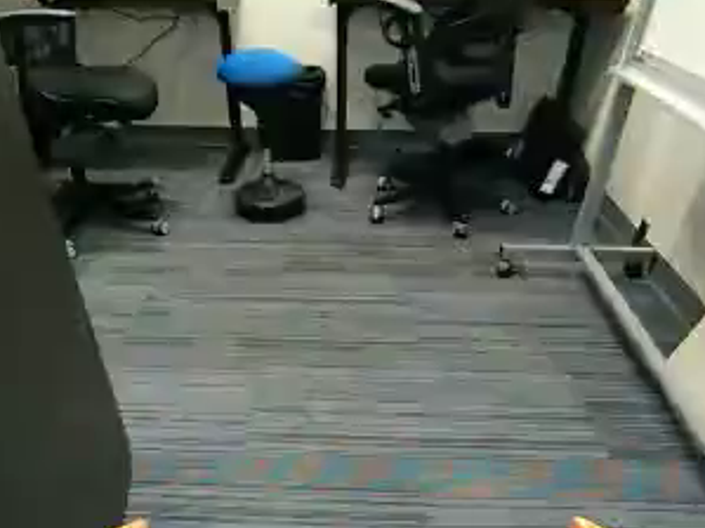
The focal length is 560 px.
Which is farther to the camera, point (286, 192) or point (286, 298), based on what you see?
point (286, 192)

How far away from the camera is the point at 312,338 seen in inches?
68.12

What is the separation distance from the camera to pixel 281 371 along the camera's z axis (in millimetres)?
1587

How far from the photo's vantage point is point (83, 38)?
3184mm

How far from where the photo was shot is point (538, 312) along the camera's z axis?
1.89 meters

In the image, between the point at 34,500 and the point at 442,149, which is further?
the point at 442,149

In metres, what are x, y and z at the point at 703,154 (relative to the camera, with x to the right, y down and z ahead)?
(1.096, -0.324, 1.909)

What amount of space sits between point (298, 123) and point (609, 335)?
1943 millimetres

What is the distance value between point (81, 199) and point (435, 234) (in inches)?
56.19

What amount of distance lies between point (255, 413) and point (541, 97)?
2.46m

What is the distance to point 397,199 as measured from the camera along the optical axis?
2572mm

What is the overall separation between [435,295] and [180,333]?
0.86 meters

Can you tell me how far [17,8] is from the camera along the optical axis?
2.15 meters

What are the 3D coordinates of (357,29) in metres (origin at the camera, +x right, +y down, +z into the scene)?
(0.019, -1.113, 3.160)

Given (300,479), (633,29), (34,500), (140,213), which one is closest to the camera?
(34,500)

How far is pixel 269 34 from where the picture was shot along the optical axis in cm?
318.6

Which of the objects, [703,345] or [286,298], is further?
[286,298]

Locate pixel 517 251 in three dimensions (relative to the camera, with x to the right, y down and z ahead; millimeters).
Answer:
(593, -36, 2110)

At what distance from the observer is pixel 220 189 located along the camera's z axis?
2.81 meters

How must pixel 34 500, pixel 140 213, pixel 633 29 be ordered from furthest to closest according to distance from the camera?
pixel 140 213 > pixel 633 29 > pixel 34 500

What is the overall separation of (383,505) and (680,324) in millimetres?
1237

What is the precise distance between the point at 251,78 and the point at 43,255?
150.7cm

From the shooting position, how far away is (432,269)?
7.033 feet
